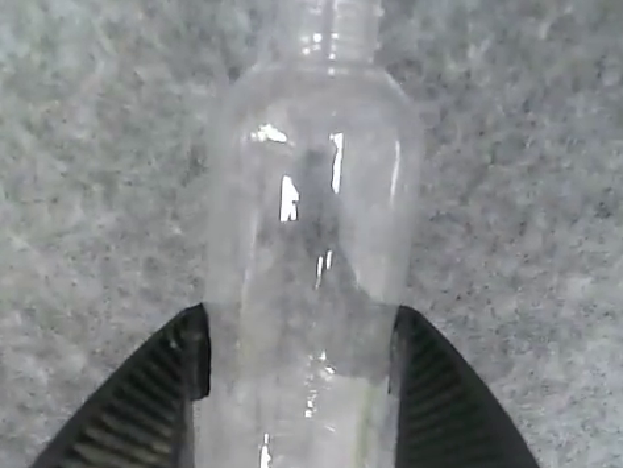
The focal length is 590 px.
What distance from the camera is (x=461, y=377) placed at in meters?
0.11

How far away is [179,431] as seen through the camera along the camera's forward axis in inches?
3.81

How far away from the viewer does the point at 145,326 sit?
0.483 feet

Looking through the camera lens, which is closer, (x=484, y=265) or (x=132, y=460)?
(x=132, y=460)

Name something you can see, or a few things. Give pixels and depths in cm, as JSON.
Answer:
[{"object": "open bottle", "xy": [306, 206], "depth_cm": 12.8}]

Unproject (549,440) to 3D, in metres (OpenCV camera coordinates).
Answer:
(0.068, 0.059, 0.168)

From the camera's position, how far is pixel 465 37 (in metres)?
0.13

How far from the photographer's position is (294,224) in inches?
5.07

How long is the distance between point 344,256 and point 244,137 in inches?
1.33

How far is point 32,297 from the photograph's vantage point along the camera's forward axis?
14.3cm

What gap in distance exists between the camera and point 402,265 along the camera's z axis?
0.14 m

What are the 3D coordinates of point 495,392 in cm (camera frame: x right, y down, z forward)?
(5.0, 4.3, 16.2)

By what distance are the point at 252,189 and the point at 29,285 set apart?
0.06m

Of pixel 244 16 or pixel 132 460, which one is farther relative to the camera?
pixel 244 16

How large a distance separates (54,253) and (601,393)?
148 mm

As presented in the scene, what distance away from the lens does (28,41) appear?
12.4 cm

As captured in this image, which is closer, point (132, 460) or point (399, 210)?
point (132, 460)

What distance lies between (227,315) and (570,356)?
3.68 inches
